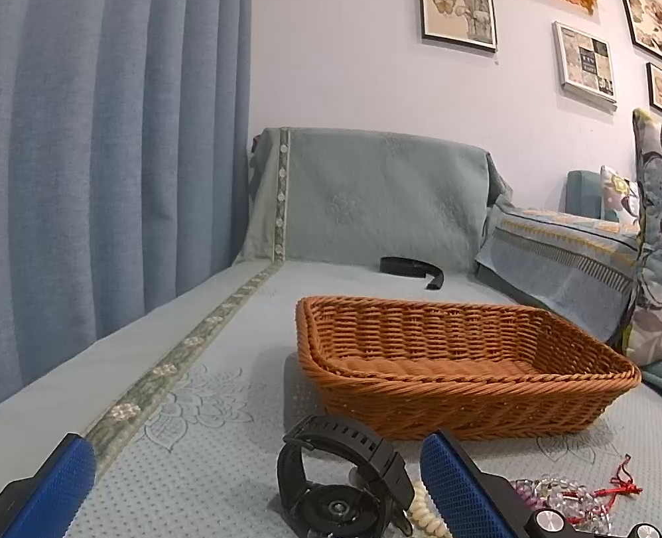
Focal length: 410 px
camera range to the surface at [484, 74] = 137.6 cm
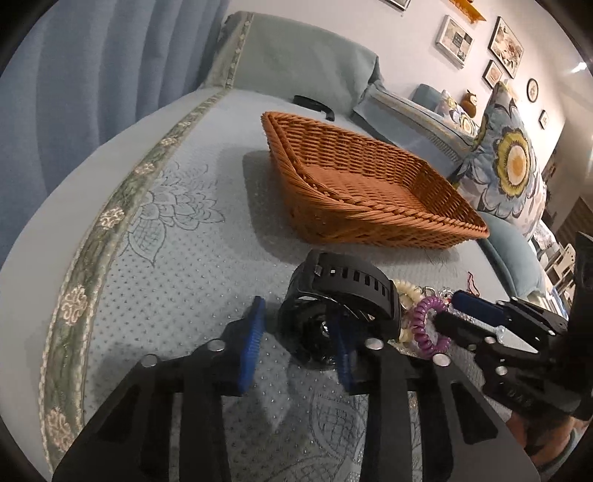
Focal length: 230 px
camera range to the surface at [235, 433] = 7.9 cm
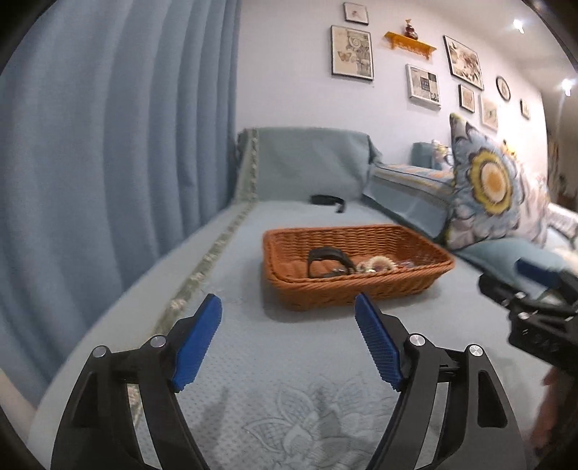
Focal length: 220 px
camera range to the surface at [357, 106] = 125.9 cm
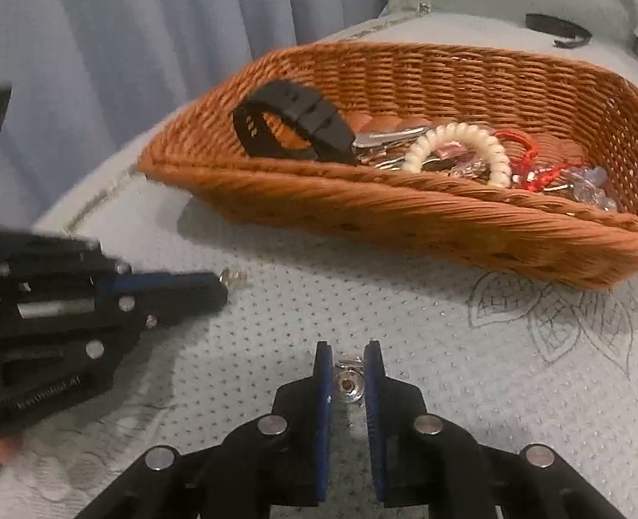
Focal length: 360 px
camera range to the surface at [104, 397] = 15.1 cm
